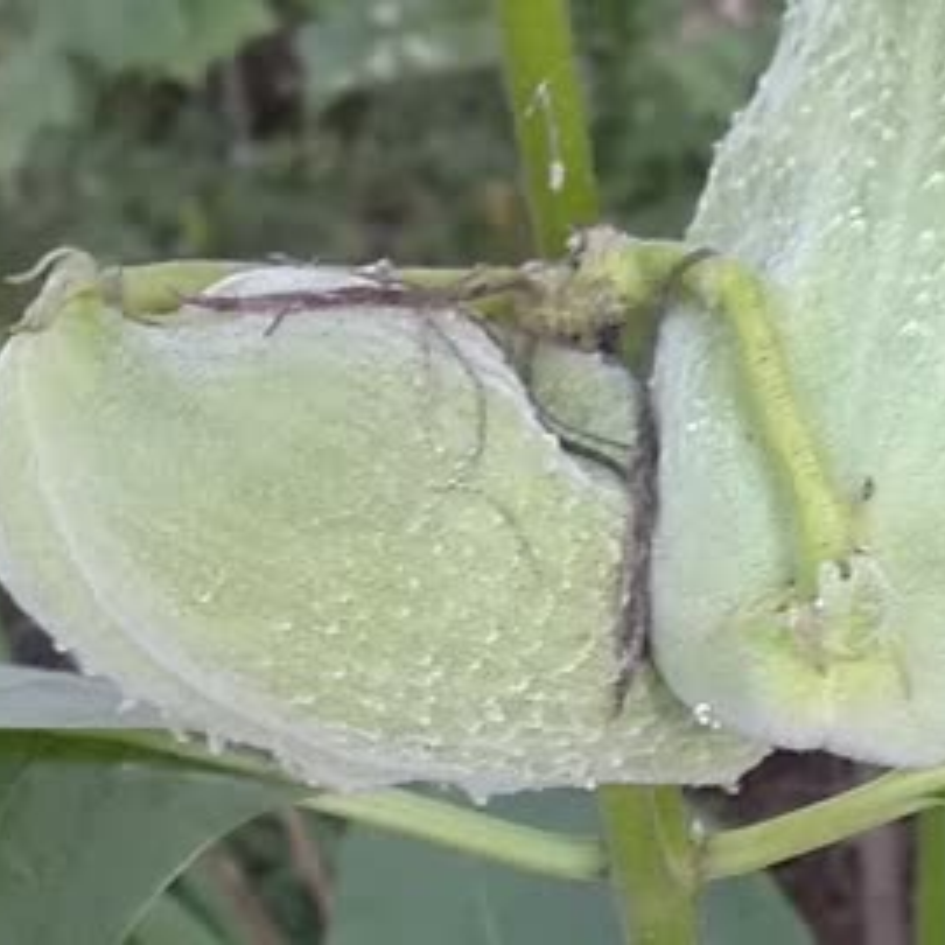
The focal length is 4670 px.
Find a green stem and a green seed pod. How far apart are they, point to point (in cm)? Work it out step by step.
Green stem: at (754, 379), depth ≈ 38.6 cm
Green seed pod: at (323, 540), depth ≈ 38.6 cm
Difference in the image plane ≈ 3.8 cm
Depth difference = 38.6 - 38.6 = 0.0 cm
Total distance = sqrt(difference in the image plane^2 + depth difference^2) = sqrt(3.8^2 + 0.0^2) = 3.8 cm
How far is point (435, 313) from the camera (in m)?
0.388
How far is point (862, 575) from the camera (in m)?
0.385
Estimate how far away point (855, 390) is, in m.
0.387
